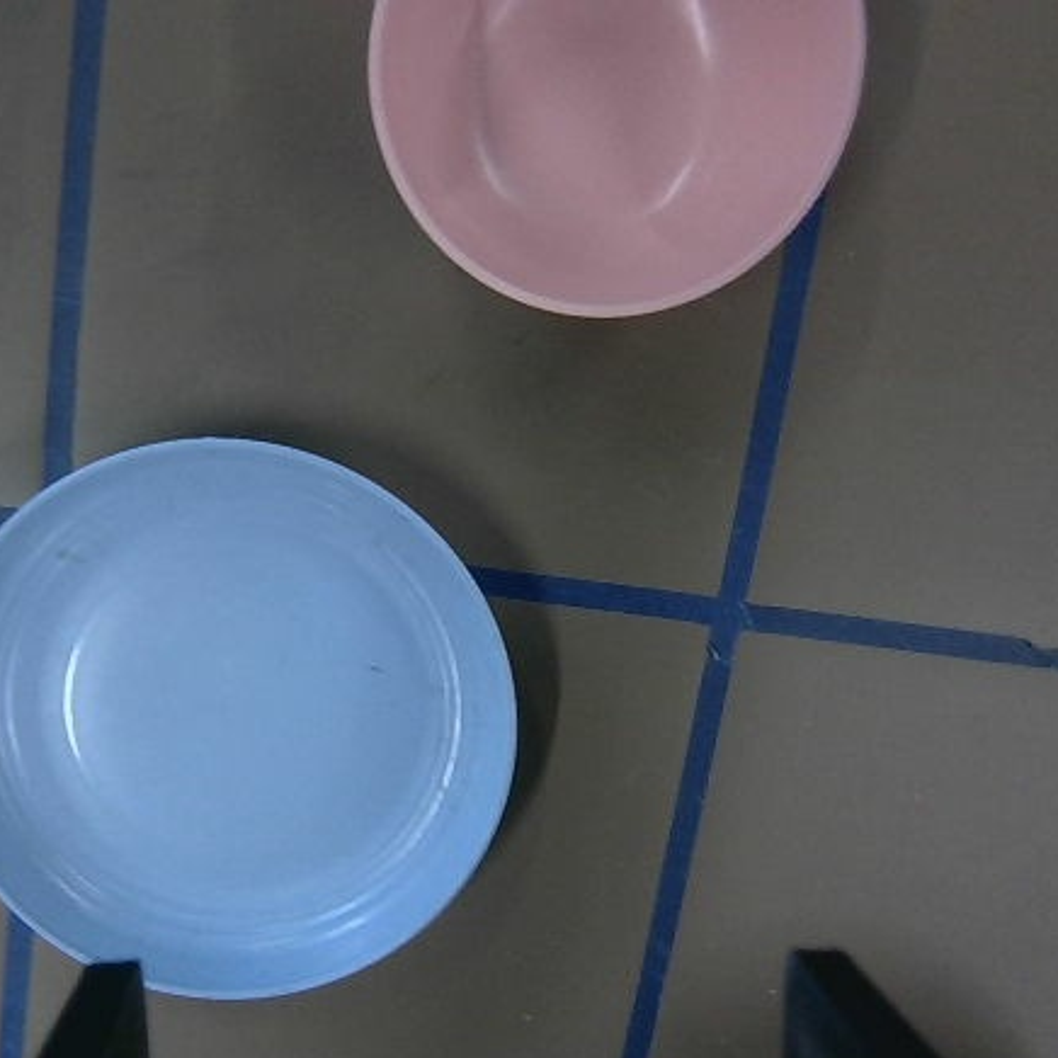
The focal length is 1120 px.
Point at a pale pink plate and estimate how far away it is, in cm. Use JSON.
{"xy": [605, 156], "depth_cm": 35.8}
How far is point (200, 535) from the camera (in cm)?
39.0
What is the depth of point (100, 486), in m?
0.373
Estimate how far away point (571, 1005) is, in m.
0.428
